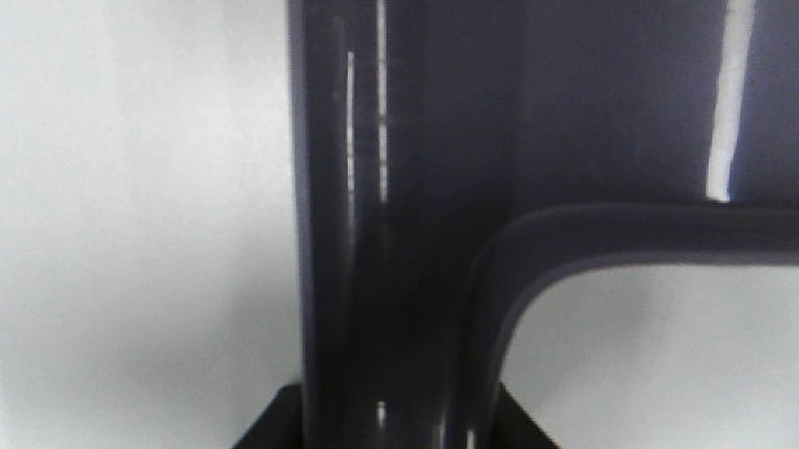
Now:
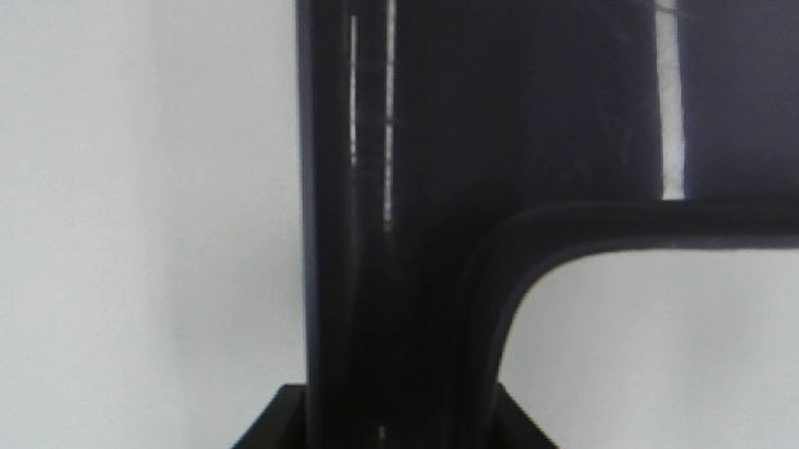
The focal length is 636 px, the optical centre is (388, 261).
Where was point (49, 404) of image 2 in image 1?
out of view
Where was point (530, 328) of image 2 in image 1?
[565, 397]
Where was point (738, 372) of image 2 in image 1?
out of view
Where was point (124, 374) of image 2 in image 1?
out of view
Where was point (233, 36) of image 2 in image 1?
out of view
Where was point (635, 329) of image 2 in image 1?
[730, 413]
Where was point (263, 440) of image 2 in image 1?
on the gripper
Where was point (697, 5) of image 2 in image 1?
out of view
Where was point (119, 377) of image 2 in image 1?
out of view
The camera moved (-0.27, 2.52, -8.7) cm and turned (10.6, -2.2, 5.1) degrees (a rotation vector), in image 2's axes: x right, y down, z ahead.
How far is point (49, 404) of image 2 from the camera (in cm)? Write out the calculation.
Match in image 1: out of view, so can't triangulate
Depth by eye: about 21.6 cm
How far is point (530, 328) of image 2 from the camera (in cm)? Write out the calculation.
Match in image 1: (565, 397)
Lens distortion: small
Without the rotation = (565, 397) rotated by (-10.6, 2.2, -5.1) degrees = (620, 510)
Disparity in y = 510 - 328 = 182 px
Pixels from centre = 510 - 261 = 249 px
Depth = (focal length * move down - pixels from centre * move ahead) / disparity = (636 * 2.52 - 249 * (-8.7)) / 182 = (1602.72 - (-2166.3)) / 182 = 3769.02 / 182 = 20.7 cm
